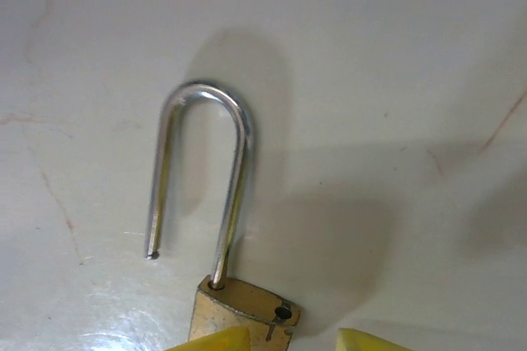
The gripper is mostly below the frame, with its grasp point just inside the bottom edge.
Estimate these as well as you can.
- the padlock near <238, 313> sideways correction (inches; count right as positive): -0.6
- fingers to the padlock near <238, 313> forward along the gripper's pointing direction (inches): 0.2
